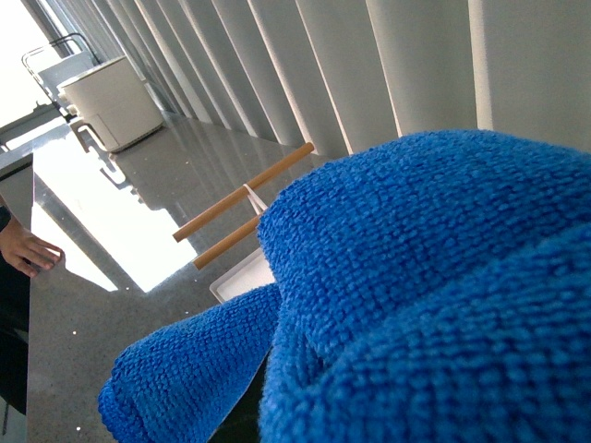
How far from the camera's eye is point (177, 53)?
44.47 inches

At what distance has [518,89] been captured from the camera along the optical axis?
0.41 meters

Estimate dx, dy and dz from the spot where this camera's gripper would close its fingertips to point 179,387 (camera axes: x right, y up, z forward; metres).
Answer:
(-0.042, -0.025, 0.007)

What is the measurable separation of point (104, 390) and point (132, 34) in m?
1.47

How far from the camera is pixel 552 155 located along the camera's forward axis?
0.07 meters

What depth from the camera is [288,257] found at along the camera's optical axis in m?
0.07

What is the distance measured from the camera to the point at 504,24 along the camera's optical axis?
377 mm

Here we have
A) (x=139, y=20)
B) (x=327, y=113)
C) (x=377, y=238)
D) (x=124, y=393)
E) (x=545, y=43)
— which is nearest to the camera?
(x=377, y=238)

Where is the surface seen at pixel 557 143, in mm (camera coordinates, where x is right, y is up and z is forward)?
(316, 100, 439)

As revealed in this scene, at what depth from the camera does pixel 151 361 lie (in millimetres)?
110

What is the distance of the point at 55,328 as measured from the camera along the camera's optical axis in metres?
0.64

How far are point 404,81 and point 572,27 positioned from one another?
0.620 feet

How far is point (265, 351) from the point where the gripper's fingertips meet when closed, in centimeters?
2.5

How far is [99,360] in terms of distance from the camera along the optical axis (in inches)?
21.17

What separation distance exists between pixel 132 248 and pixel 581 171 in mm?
810

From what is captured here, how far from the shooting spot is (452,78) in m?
0.50

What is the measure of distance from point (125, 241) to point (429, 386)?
0.85 m

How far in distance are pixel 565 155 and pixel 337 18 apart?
549 millimetres

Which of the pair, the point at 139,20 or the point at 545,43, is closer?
the point at 545,43

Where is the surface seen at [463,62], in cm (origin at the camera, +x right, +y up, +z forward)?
(21.8, 21.4, 47.5)

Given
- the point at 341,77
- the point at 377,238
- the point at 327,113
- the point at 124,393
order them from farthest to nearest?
the point at 327,113
the point at 341,77
the point at 124,393
the point at 377,238

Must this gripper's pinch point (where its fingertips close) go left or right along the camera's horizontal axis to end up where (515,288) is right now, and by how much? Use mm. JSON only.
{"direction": "right", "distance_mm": 27}

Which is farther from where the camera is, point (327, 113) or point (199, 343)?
point (327, 113)

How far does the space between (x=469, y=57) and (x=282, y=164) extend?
0.28m

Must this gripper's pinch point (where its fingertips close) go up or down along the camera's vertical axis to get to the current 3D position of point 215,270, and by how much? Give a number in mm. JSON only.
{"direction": "down", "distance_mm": 51}

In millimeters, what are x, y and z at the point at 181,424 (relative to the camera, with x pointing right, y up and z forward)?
(-33, -58, 106)

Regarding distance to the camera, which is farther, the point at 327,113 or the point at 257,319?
the point at 327,113
